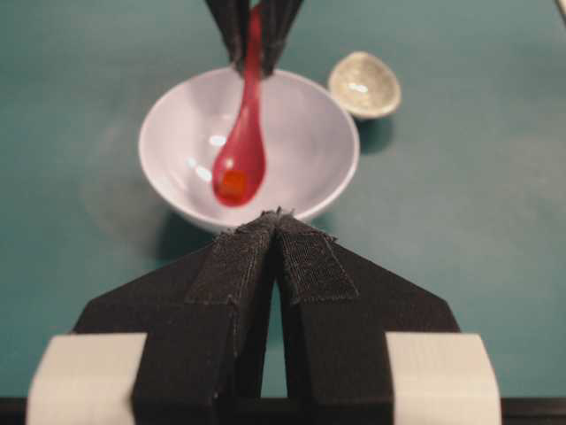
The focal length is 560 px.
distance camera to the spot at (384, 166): 42.5 cm
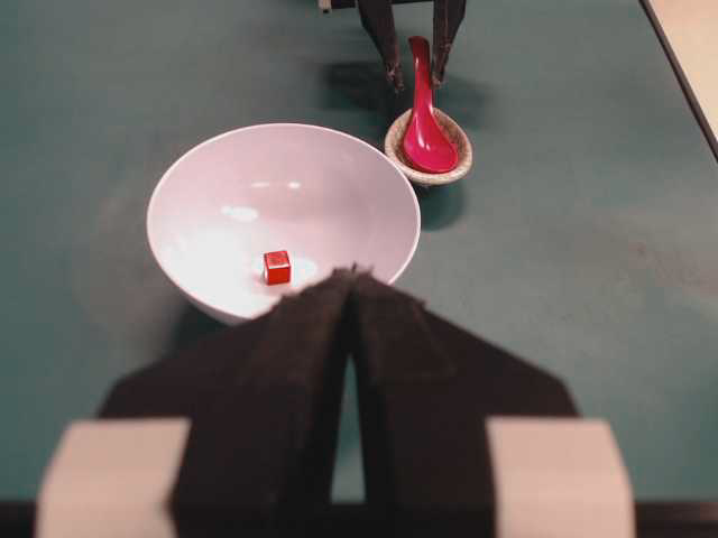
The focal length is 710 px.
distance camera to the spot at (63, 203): 43.3 cm
